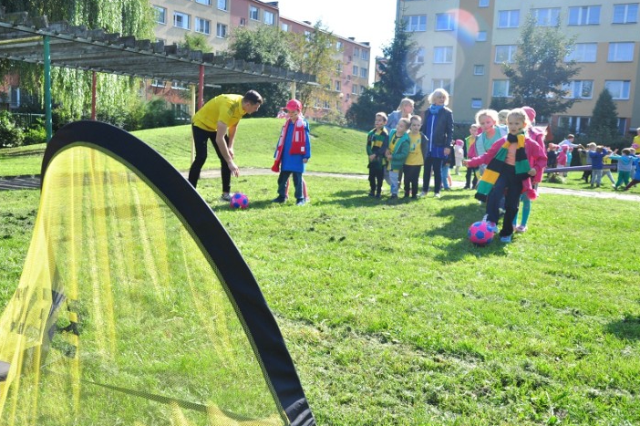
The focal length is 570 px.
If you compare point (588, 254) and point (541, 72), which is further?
point (541, 72)

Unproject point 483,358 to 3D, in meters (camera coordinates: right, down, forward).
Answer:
(0.99, 0.89, 3.46)

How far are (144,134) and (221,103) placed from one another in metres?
21.1

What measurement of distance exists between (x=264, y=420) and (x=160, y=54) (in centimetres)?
1229

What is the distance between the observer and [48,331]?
1.99 metres

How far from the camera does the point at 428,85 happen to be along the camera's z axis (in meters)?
60.9

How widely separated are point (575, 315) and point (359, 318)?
1730mm

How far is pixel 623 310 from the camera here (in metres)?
4.56

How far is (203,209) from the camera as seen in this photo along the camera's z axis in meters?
1.65

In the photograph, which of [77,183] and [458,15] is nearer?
[77,183]

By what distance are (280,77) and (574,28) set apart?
155ft

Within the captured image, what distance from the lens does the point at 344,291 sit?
4767 mm

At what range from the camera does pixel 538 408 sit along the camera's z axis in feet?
9.50

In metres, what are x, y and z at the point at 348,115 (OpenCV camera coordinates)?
(2.62, -8.95, 52.24)

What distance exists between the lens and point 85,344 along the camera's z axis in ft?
6.23

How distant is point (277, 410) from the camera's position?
1.82m

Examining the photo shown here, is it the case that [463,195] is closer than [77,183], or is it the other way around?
[77,183]

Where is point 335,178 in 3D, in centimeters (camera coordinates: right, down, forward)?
(43, -100, 1647)

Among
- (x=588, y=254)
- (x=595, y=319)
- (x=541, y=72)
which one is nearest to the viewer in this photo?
(x=595, y=319)

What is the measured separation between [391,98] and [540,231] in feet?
142

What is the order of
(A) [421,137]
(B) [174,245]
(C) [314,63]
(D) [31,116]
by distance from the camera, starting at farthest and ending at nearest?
(C) [314,63] → (D) [31,116] → (A) [421,137] → (B) [174,245]

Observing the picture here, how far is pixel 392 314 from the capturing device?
13.8ft

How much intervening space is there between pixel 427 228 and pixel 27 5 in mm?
15698
